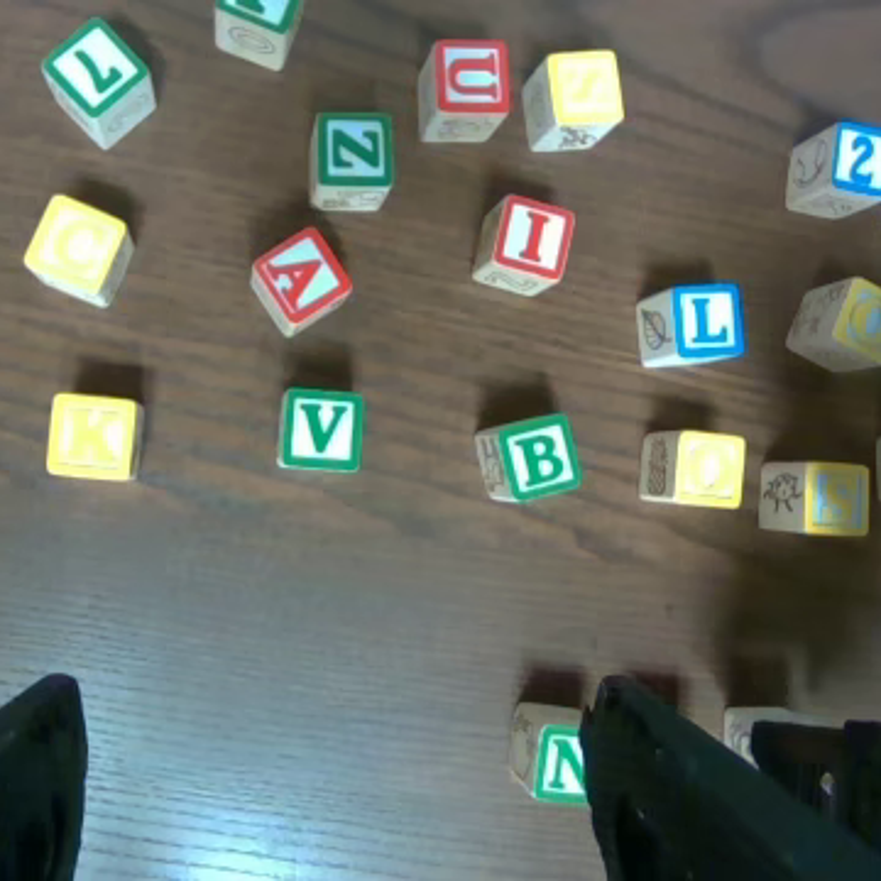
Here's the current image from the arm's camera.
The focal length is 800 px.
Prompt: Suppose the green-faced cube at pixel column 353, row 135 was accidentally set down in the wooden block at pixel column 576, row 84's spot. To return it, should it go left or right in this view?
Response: Left.

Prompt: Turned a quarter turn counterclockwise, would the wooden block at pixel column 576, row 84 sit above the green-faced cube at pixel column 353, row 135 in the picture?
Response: Yes.

